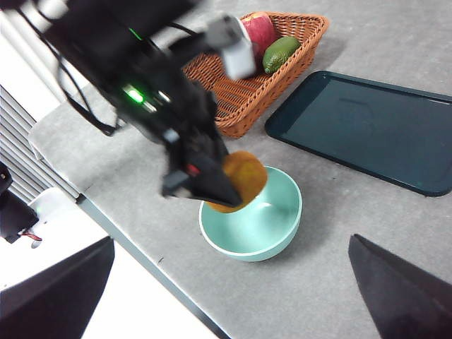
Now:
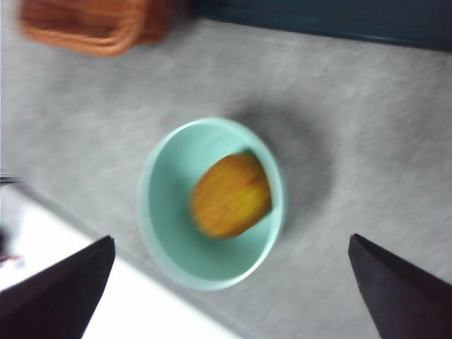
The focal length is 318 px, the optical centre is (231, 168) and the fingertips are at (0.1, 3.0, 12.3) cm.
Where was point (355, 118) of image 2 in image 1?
[346, 205]
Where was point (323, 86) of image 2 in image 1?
[331, 185]
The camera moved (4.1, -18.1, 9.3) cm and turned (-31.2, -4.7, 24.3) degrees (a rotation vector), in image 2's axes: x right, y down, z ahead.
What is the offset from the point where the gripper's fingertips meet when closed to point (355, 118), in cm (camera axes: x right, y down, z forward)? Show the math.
Same point in image 1: (346, 205)
Lens distortion: small
Without the rotation = (346, 205) rotated by (31.2, 4.7, -24.3) degrees = (360, -44)
Disparity in y = -44 - 118 = -162 px
Pixels from centre = -44 - 168 = -212 px
Depth = (focal length × move down - pixels from centre × move ahead) / disparity = (318 × (-18.1) - (-212) × 9.3) / (-162) = (-5755.8 - (-1971.6)) / (-162) = -3784.2 / (-162) = 23.4 cm
Right of the camera = (x - centre x) × depth / focal length = (355 - 231) × 23.4 / 318 = 9.1 cm
Down from the camera = (y - centre y) × depth / focal length = (118 - 168) × 23.4 / 318 = -3.7 cm
Offset = (right, down, depth) - fingertips = (9.1, -3.7, 23.4) - (0.1, 3.0, 12.3) = (9.0, -6.7, 11.1) cm
Between the fingers? no
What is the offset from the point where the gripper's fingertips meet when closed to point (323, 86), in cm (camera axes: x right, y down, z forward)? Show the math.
Same point in image 1: (331, 185)
Lens distortion: small
Without the rotation = (331, 185) rotated by (31.2, 4.7, -24.3) degrees = (337, -62)
Disparity in y = -62 - 86 = -148 px
Pixels from centre = -62 - 168 = -230 px
Depth = (focal length × move down - pixels from centre × move ahead) / disparity = (318 × (-18.1) - (-230) × 9.3) / (-148) = (-5755.8 - (-2139)) / (-148) = -3616.8 / (-148) = 24.4 cm
Right of the camera = (x - centre x) × depth / focal length = (323 - 231) × 24.4 / 318 = 7.1 cm
Down from the camera = (y - centre y) × depth / focal length = (86 - 168) × 24.4 / 318 = -6.3 cm
Offset = (right, down, depth) - fingertips = (7.1, -6.3, 24.4) - (0.1, 3.0, 12.3) = (7.0, -9.3, 12.1) cm
Between the fingers? no
